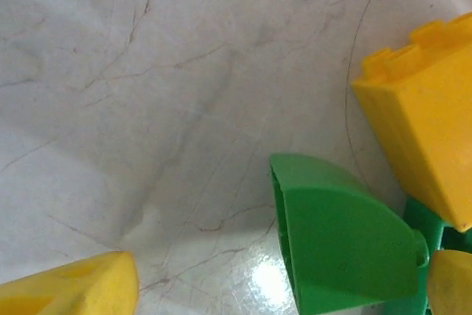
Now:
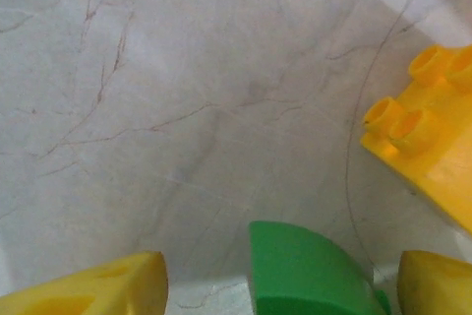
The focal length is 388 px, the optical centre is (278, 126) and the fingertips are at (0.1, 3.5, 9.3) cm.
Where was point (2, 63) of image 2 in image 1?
[49, 7]
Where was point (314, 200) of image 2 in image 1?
[318, 131]
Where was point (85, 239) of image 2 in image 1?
[116, 166]
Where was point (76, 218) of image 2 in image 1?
[109, 146]
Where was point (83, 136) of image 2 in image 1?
[116, 72]
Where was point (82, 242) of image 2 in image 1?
[114, 169]
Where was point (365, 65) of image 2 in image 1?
[359, 10]
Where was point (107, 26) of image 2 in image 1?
out of view
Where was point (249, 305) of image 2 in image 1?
[261, 229]
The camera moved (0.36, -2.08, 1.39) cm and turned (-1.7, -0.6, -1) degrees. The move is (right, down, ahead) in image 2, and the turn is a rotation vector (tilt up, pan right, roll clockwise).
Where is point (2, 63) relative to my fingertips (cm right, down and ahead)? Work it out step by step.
Match in image 1: (49, 7)
Lens distortion: small
With the camera's turn undone = (49, 7) rotated by (1.7, 0.6, 1) degrees = (54, -9)
Parallax in y = -9 - 63 = -72 px
Pixels from centre = -9 - 126 = -135 px
Depth = (focal length · move down - pixels from centre · move ahead) / parallax = (388 · (-2.08) - (-135) · 1.39) / (-72) = (-807.04 - (-187.65)) / (-72) = -619.39 / (-72) = 8.6 cm
Right of the camera = (x - centre x) · depth / focal length = (2 - 278) · 8.6 / 388 = -6.1 cm
Down from the camera = (y - centre y) · depth / focal length = (63 - 126) · 8.6 / 388 = -1.4 cm
From the fingertips = (right, down, depth) - fingertips = (-6.1, -1.4, 8.6) - (0.1, 3.5, 9.3) = (-6.2, -4.9, -0.7) cm
Would the fingertips close on that exact spot? no
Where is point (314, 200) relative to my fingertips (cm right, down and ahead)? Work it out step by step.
Match in image 1: (318, 131)
Lens distortion: small
With the camera's turn undone = (318, 131) rotated by (1.7, 0.6, 1) degrees = (322, 120)
Parallax in y = 120 - 200 = -80 px
Pixels from centre = 120 - 126 = -6 px
Depth = (focal length · move down - pixels from centre · move ahead) / parallax = (388 · (-2.08) - (-6) · 1.39) / (-80) = (-807.04 - (-8.34)) / (-80) = -798.7 / (-80) = 10.0 cm
Right of the camera = (x - centre x) · depth / focal length = (314 - 278) · 10.0 / 388 = 0.9 cm
Down from the camera = (y - centre y) · depth / focal length = (200 - 126) · 10.0 / 388 = 1.9 cm
From the fingertips = (right, down, depth) - fingertips = (0.9, 1.9, 10.0) - (0.1, 3.5, 9.3) = (0.8, -1.6, 0.7) cm
Would the fingertips close on that exact spot? maybe
